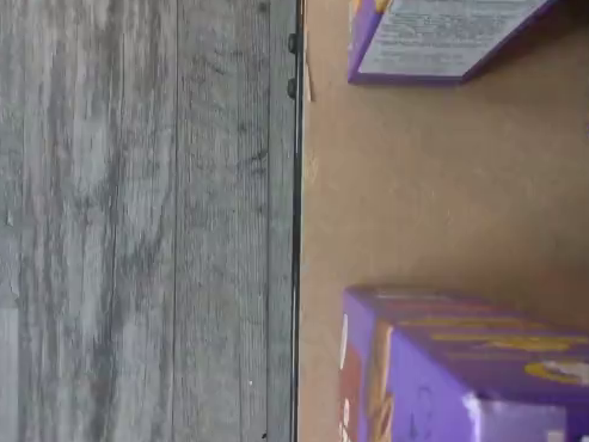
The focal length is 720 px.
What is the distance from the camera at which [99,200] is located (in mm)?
367

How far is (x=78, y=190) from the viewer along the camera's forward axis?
0.367 metres

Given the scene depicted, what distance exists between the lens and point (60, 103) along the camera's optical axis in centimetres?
36.8

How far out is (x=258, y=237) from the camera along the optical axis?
0.369 metres

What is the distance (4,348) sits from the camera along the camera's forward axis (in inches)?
14.36

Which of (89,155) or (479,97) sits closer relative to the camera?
(479,97)

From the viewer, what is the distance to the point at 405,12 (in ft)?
0.663

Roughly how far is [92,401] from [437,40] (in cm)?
24.9

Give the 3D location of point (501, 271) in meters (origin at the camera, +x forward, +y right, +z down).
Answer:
(0.301, 0.087, 0.021)

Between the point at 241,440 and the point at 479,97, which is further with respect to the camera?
the point at 241,440

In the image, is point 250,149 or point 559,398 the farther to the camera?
point 250,149

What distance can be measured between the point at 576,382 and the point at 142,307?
0.283 metres

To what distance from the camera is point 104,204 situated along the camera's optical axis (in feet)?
1.205

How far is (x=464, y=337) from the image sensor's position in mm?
158

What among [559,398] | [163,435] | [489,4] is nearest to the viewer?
[559,398]

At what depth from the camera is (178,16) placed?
14.57 inches

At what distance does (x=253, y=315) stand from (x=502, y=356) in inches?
9.55

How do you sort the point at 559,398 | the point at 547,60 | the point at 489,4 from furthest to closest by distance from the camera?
the point at 547,60 > the point at 489,4 > the point at 559,398

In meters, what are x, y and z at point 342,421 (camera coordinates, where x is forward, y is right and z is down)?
(0.255, 0.017, 0.070)

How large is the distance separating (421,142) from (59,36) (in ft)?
0.636

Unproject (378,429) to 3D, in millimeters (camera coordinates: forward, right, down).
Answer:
(182, 21, 52)

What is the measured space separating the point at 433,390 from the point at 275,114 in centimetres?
26.1

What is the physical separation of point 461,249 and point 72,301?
19.5 cm
